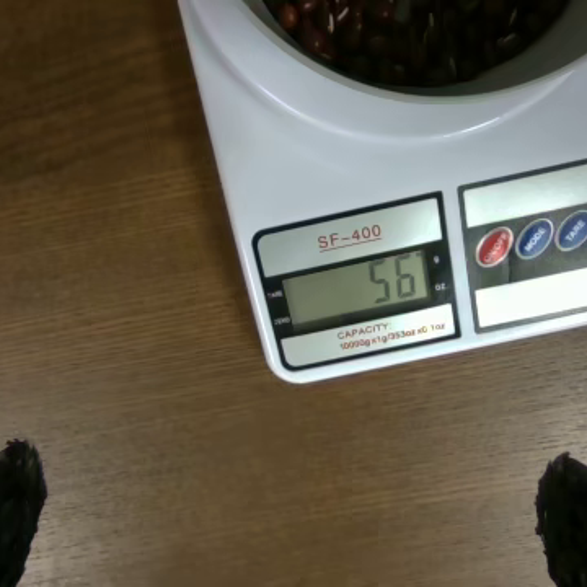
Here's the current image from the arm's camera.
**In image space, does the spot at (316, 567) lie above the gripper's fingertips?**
No.

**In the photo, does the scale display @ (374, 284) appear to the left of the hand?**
No.

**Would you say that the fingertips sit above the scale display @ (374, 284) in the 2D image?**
No.

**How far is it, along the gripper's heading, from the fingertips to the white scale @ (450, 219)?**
4.3 inches.

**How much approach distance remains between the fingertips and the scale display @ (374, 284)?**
4.1 inches.

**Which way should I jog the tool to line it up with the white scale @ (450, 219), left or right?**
Right.

